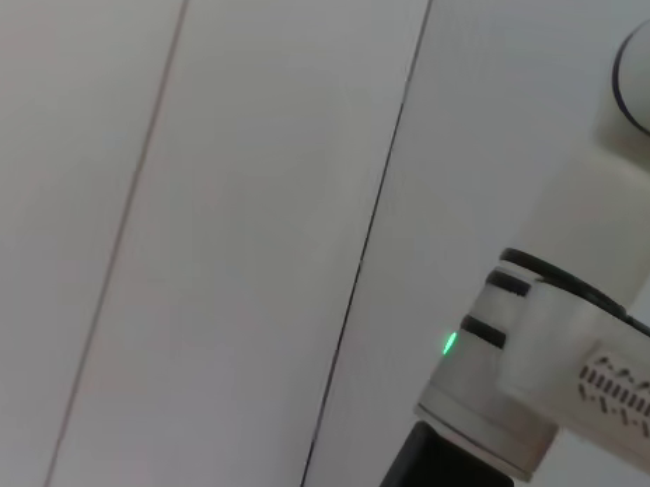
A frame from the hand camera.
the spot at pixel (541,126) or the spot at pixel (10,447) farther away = spot at pixel (541,126)
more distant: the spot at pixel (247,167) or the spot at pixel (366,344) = spot at pixel (366,344)
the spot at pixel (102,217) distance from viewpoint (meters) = 0.580
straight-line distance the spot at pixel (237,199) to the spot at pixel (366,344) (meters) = 0.299
